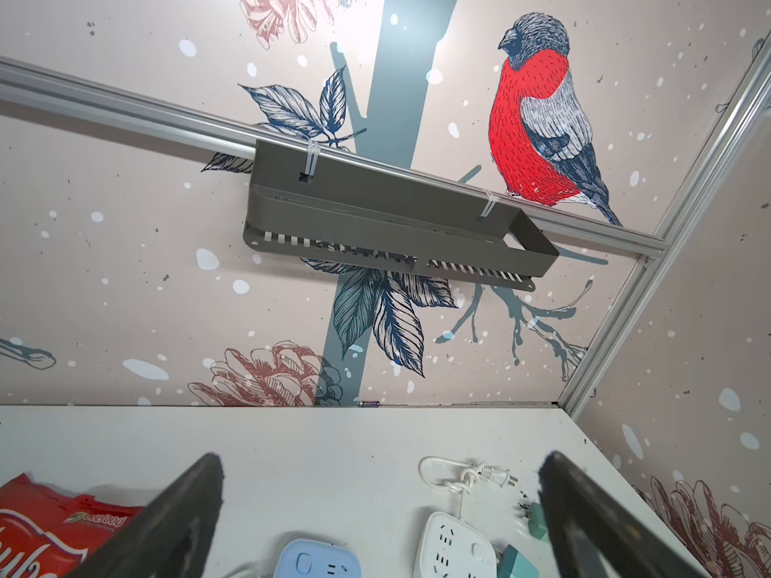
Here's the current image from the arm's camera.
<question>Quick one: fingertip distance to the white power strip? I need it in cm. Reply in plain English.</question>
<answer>From the end effector fingertips to the white power strip it is 44.1 centimeters.</answer>
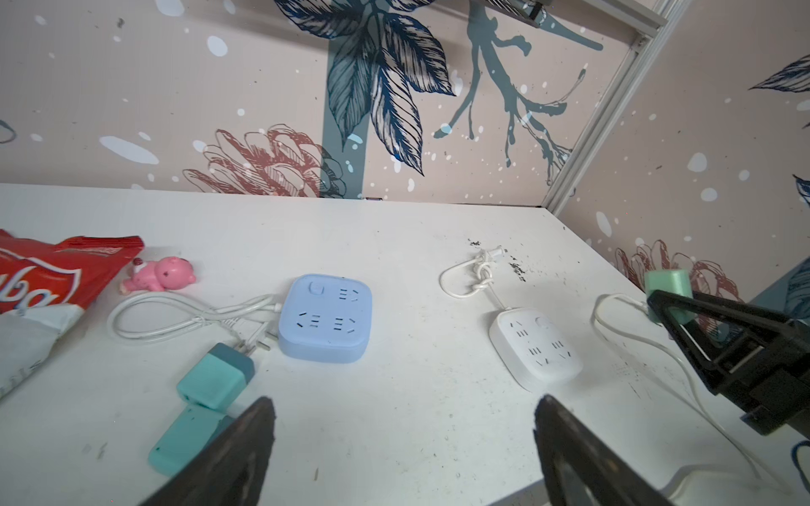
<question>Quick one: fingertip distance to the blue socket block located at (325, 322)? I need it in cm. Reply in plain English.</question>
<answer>From the end effector fingertips to the blue socket block located at (325, 322) it is 23.3 centimeters.</answer>
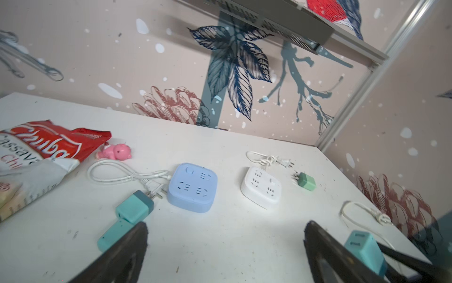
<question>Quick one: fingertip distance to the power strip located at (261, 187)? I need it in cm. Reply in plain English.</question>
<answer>From the end effector fingertips to the power strip located at (261, 187) it is 32.8 centimeters.</answer>
